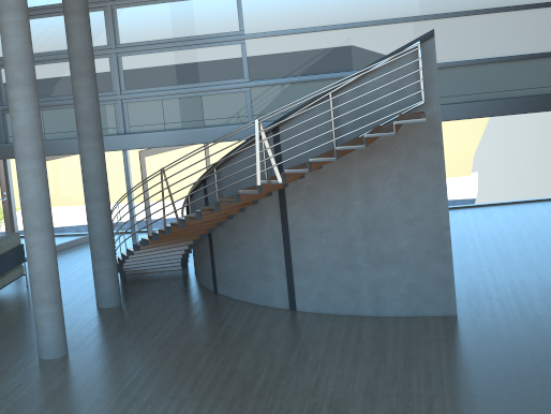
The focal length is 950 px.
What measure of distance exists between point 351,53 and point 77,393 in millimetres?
9018

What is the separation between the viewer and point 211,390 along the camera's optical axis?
1048 centimetres

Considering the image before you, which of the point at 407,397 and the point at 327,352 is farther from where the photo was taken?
the point at 327,352

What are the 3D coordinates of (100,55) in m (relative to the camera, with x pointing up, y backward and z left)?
(2.87, -17.67, 3.31)

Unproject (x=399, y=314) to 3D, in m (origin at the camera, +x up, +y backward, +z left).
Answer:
(-1.38, -12.66, -1.58)

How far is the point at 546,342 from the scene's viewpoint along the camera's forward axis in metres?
11.3

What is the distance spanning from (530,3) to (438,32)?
166cm

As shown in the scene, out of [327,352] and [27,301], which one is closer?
[327,352]

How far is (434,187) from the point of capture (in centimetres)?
1227

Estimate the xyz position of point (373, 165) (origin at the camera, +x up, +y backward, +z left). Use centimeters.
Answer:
(54, -1238, -125)

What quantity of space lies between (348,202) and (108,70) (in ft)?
23.0

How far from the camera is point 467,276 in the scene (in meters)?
14.4

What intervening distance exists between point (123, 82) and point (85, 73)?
404 centimetres

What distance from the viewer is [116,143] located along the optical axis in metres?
17.6

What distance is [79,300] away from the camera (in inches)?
583

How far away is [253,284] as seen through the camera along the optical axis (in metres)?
13.7

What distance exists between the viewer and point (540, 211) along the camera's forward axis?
61.3 feet

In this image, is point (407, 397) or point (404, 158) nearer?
point (407, 397)

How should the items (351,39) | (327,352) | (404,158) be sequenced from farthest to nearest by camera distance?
(351,39) > (404,158) > (327,352)

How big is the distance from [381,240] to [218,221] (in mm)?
2368

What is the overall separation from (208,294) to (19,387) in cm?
412

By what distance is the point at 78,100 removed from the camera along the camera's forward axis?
1375 centimetres

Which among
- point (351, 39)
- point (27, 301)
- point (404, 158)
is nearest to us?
point (404, 158)
